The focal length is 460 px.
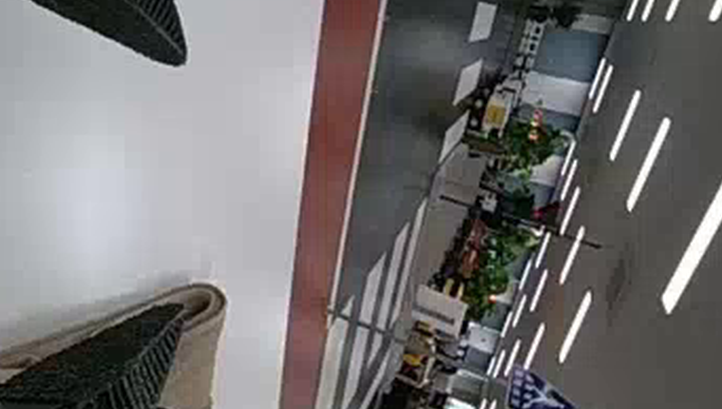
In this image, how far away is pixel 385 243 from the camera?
5.163m

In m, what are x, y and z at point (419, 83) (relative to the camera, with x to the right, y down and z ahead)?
(0.577, -1.205, 4.472)

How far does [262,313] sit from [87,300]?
13.85 inches

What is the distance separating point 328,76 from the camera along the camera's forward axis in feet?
8.640

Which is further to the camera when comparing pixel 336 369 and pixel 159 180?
pixel 336 369

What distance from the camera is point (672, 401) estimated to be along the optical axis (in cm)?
361.5

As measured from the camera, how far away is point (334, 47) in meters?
2.593

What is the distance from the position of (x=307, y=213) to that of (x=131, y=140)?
102.78 inches

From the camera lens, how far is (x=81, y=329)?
38.3 cm

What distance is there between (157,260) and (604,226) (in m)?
8.099

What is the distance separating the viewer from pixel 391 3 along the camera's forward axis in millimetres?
3181

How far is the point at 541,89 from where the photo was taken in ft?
45.888

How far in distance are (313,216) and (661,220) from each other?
407.9 cm

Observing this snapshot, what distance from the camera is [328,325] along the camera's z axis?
4.135 meters

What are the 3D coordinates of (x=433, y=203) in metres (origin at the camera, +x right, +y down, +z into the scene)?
(1.153, -0.022, 7.222)

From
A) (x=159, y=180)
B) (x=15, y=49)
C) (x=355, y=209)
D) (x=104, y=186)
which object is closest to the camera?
(x=15, y=49)

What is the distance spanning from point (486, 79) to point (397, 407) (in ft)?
21.884

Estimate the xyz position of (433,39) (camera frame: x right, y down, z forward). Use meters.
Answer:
(0.729, -1.658, 4.479)

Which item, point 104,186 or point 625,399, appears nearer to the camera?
point 104,186

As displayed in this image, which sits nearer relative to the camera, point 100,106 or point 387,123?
point 100,106

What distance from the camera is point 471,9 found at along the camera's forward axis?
19.048ft

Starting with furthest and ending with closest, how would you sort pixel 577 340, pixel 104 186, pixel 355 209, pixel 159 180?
pixel 577 340 > pixel 355 209 > pixel 159 180 > pixel 104 186

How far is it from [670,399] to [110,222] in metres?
4.540
